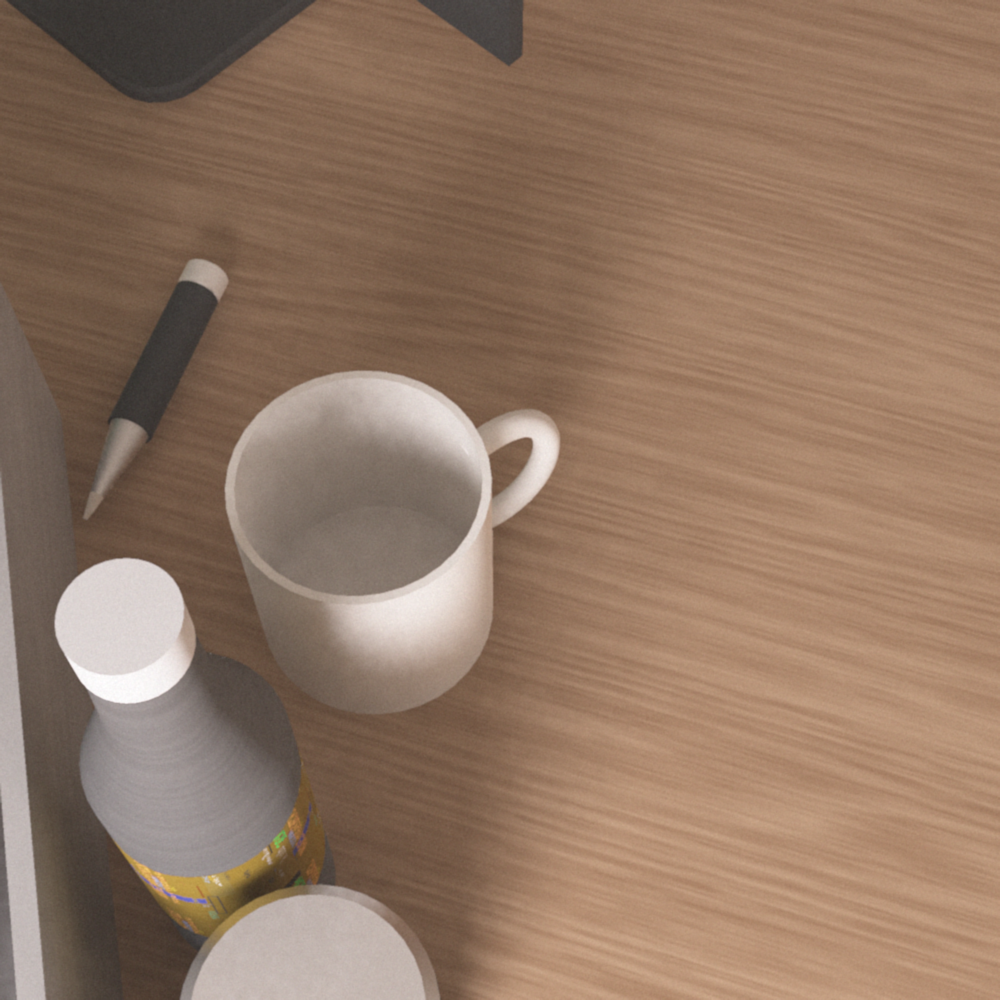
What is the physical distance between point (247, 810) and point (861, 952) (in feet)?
0.796

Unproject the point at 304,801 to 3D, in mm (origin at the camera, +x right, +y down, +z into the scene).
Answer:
(-59, 91, 503)

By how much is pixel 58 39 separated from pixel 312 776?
14.91 inches

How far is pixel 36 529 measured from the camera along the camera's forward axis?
0.581 metres

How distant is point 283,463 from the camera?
60.2 cm

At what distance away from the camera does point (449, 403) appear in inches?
22.54

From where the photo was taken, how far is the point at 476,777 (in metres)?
0.613

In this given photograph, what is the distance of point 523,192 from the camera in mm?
739

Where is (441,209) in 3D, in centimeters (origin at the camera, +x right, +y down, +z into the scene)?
(-2.6, -12.8, 73.5)

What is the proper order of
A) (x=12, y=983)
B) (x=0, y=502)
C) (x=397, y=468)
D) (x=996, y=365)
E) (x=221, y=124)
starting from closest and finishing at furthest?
(x=0, y=502)
(x=12, y=983)
(x=397, y=468)
(x=996, y=365)
(x=221, y=124)

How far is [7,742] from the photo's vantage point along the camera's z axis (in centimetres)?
49.3

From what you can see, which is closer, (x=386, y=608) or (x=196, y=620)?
(x=386, y=608)

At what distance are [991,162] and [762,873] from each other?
0.345m

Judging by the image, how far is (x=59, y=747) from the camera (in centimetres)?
54.7

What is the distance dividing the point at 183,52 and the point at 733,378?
295 mm

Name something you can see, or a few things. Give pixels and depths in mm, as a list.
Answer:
- bottle (186, 753): 433 mm
- mug (372, 526): 657 mm

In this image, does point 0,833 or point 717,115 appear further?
point 717,115

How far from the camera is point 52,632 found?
57.4 cm
